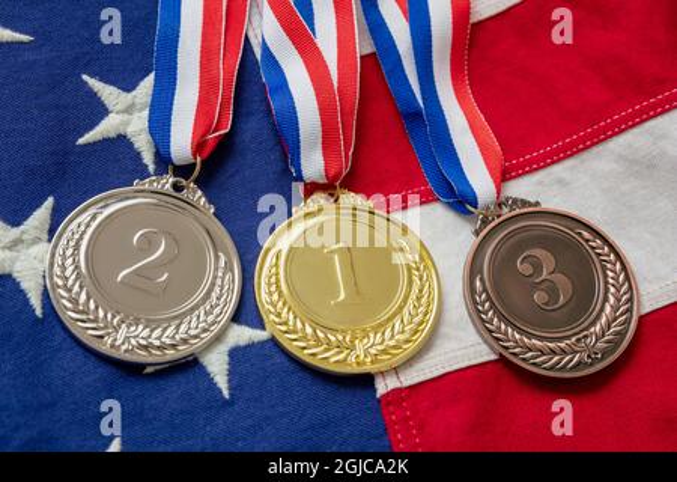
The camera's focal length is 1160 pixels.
(1) how wide is the circular medal rim near (131,356), more than 100 mm? Return a boolean.
Solution: false
(2) Estimate how far the silver medal near (145,271) lies from the gold medal near (346,286) in the physical scene. A rough figure will do. Answer in a sentence.
Solution: I'd say 69 mm.
(3) What depth does the camera see the bronze medal near (549,289) at? A rough figure will do. Tell me briefly.
Solution: Maybe 405 mm.
(4) width check, the medal center disc near (148,259) vs 60 mm: is it wider
Return a boolean.
Solution: false
